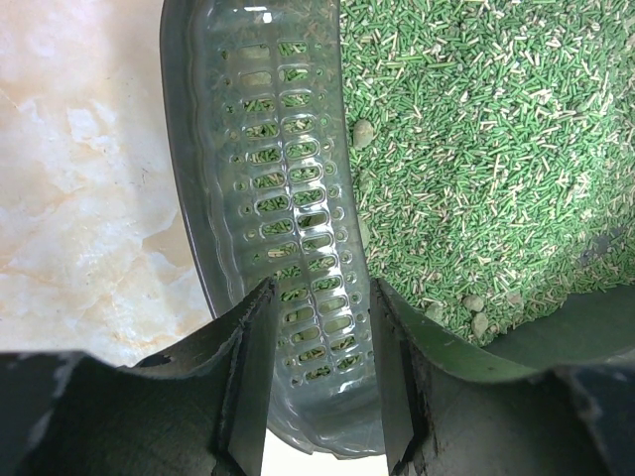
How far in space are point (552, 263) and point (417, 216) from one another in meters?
0.113

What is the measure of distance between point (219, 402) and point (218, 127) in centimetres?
11.0

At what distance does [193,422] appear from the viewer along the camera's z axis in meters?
0.056

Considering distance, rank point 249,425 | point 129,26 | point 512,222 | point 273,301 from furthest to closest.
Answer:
1. point 512,222
2. point 129,26
3. point 273,301
4. point 249,425

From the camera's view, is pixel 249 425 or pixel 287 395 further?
pixel 287 395

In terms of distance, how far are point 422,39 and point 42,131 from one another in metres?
0.205

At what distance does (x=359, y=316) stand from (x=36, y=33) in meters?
0.211

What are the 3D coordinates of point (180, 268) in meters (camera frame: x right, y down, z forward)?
(-0.083, 0.017, 0.225)

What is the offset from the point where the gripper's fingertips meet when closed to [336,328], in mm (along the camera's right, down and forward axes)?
(6, 22, 26)

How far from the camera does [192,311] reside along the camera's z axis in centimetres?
23.1

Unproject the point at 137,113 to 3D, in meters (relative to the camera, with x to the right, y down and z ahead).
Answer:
(-0.100, -0.067, 0.207)

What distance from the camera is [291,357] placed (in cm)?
17.0

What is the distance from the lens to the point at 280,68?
0.153 meters

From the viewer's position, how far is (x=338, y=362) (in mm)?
177

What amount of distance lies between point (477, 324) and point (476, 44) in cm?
16.5

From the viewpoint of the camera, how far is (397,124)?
22.1 centimetres

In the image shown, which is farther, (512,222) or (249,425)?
(512,222)

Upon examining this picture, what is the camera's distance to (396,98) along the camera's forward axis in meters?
0.215

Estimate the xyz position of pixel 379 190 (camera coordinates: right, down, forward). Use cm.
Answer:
(3.4, -2.9, 23.5)

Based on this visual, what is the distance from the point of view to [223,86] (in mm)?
147

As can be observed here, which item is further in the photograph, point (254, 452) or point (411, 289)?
point (411, 289)

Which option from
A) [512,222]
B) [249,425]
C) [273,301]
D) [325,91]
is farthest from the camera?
[512,222]

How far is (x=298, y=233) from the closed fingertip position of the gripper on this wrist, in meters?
0.029

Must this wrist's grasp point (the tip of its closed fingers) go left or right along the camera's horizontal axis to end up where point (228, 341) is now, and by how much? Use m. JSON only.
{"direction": "left", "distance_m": 0.022}

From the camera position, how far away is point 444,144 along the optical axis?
0.220 m

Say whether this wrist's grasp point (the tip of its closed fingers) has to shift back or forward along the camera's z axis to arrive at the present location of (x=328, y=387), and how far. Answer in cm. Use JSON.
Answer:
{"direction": "forward", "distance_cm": 2.7}

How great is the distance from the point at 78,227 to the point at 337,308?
5.86 inches
